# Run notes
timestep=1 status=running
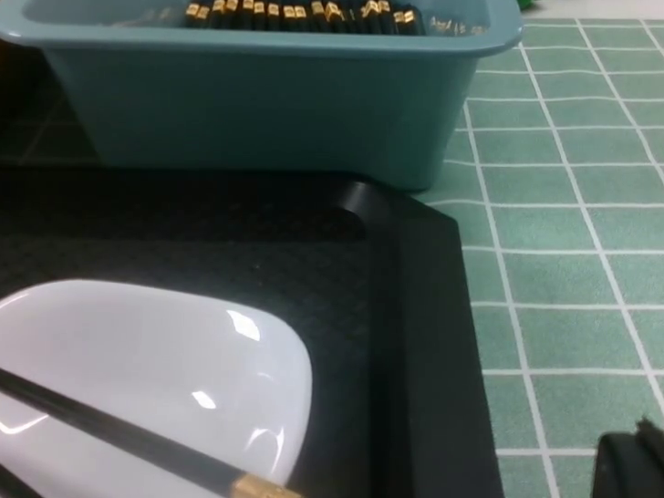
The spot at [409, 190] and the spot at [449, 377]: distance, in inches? ~6.4 in
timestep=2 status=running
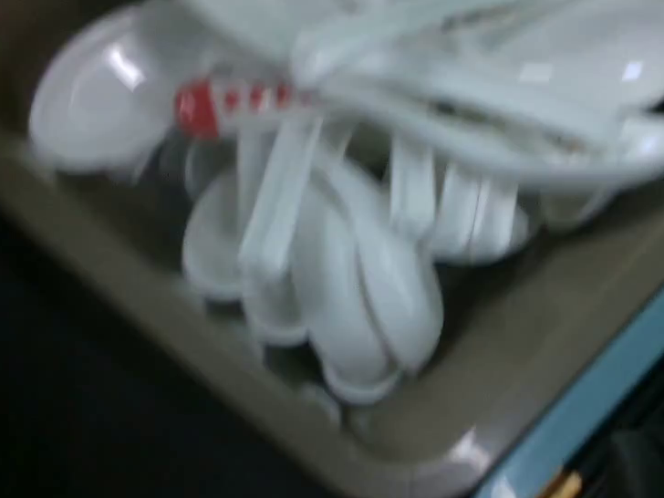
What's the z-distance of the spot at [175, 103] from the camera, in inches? ~10.4 in
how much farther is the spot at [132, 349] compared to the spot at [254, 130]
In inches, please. ~1.8 in
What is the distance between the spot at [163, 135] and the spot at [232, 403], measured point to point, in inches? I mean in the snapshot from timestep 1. ~6.5 in
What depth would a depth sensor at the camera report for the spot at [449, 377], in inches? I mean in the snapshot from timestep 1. ~10.9 in
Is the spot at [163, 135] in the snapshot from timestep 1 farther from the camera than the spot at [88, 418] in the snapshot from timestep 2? yes
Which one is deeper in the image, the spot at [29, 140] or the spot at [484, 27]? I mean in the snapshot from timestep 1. the spot at [29, 140]
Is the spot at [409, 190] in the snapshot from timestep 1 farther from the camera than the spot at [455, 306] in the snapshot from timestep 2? yes
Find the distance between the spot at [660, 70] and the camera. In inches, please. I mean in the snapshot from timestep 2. ~10.8 in
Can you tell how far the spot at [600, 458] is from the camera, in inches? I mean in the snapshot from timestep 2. ~13.1 in
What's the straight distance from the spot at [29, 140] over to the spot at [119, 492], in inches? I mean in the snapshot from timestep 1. ~10.0 in
